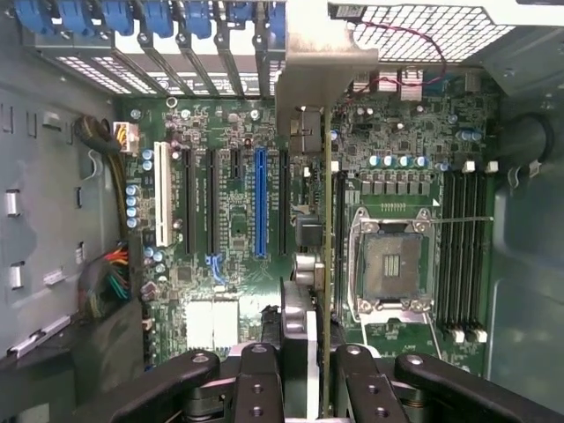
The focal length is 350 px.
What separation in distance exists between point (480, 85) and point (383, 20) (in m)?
0.135

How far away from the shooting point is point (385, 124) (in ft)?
0.976

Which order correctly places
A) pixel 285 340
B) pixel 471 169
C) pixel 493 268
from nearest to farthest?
1. pixel 285 340
2. pixel 471 169
3. pixel 493 268

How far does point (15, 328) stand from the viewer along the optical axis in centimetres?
18.0

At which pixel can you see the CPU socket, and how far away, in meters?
[388,264], 0.307 meters

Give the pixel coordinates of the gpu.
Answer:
(327, 219)

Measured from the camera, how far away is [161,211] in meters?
0.288

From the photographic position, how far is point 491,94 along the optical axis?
296 mm

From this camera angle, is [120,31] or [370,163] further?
[370,163]

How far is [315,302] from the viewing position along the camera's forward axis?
0.434 feet

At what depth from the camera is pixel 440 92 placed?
0.294 meters

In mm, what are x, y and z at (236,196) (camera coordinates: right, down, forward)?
(-38, -17, 299)

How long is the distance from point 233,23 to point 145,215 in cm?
17.9

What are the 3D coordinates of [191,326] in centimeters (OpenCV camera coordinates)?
(-7.9, 9.8, 30.4)

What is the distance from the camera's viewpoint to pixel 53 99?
211mm

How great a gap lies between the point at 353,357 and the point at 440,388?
24 millimetres

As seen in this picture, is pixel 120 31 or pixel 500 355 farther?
pixel 500 355

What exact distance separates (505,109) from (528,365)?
0.207m

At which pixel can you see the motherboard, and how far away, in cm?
(229, 230), 30.2 cm

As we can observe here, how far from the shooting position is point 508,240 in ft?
0.955
